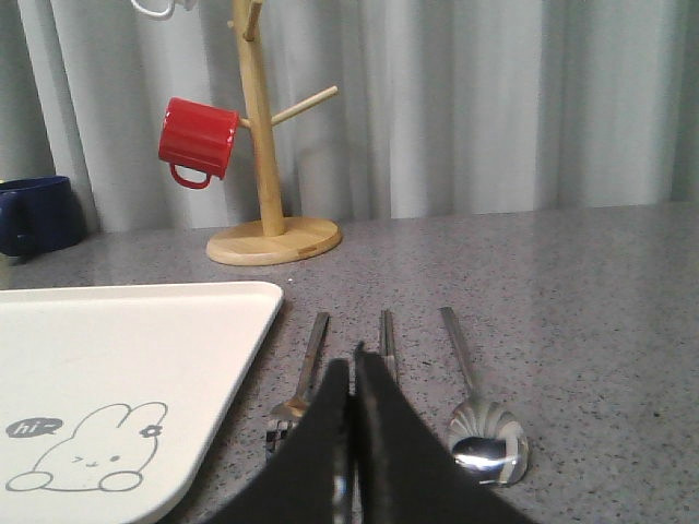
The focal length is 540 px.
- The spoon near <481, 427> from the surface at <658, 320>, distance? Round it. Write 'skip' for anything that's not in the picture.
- 19 centimeters
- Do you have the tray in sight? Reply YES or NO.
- YES
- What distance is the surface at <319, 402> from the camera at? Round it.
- 9 centimeters
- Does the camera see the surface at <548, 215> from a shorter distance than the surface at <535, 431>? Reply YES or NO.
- NO
